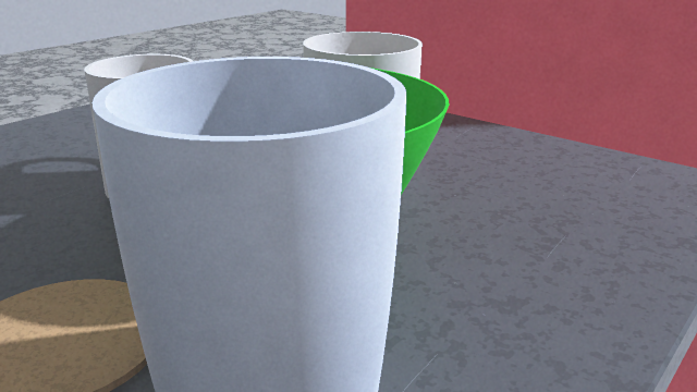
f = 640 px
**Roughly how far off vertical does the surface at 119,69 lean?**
0°

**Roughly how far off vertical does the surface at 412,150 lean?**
22°

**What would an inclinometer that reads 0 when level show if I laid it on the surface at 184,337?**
87°

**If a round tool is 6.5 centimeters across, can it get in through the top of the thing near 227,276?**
Yes

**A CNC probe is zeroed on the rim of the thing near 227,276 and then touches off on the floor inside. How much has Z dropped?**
12.9 centimeters

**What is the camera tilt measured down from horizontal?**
25°

